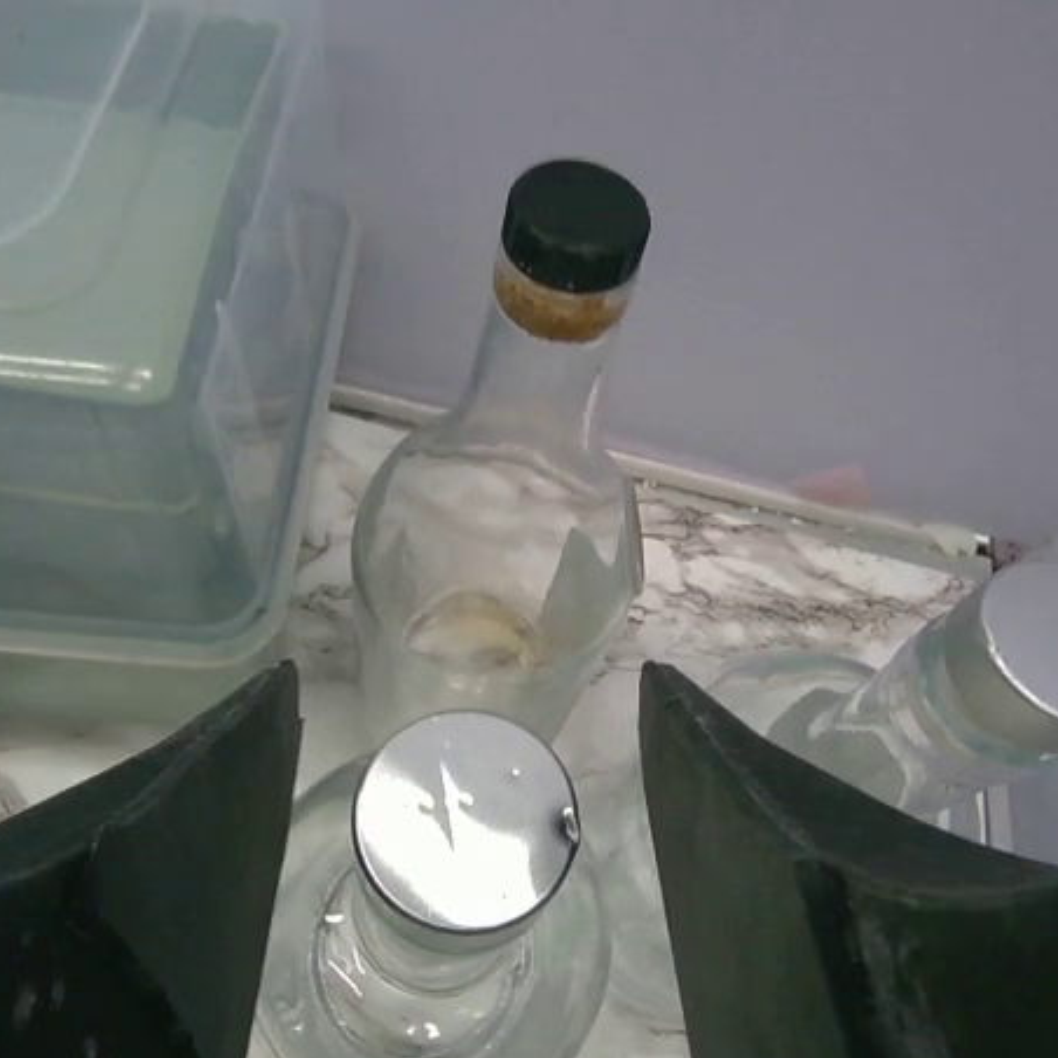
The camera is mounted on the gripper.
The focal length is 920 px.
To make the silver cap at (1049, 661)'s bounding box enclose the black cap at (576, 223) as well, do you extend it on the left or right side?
Left.

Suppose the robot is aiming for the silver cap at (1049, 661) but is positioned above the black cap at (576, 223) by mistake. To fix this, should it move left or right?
Right.

